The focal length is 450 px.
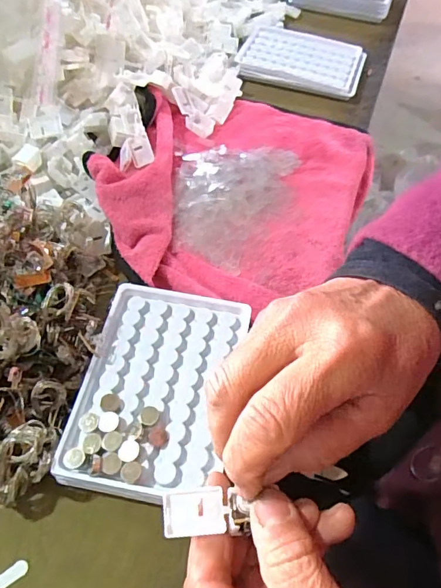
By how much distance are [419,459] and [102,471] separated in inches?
9.33

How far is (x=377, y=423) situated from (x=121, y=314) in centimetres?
17.9

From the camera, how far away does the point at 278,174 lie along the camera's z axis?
1.368ft

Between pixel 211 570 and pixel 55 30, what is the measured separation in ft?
1.35

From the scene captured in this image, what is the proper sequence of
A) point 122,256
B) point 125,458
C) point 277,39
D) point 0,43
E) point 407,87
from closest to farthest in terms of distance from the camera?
point 125,458
point 122,256
point 0,43
point 277,39
point 407,87

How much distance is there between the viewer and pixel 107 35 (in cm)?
40.0

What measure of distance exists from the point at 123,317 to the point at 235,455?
14.9cm

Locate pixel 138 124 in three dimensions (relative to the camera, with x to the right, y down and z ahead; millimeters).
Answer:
(-73, -152, 405)

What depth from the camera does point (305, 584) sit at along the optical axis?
17.1cm

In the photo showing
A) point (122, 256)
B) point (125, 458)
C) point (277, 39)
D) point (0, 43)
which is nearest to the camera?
point (125, 458)

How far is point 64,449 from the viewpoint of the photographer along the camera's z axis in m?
0.26

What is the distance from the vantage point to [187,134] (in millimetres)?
447

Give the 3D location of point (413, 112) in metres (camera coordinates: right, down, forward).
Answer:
(0.749, -0.701, 1.759)

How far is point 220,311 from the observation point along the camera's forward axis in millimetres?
314

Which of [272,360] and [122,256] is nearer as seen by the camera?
[272,360]

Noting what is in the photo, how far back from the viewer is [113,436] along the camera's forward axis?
0.845ft

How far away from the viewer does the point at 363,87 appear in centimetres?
52.6

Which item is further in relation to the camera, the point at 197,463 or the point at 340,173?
the point at 340,173

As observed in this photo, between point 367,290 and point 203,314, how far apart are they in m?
0.13

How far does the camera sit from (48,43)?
0.38 m

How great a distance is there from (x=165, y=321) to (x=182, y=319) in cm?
1.2

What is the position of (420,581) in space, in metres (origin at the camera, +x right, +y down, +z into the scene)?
(0.135, 0.195, 0.308)

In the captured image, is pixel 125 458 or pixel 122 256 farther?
pixel 122 256
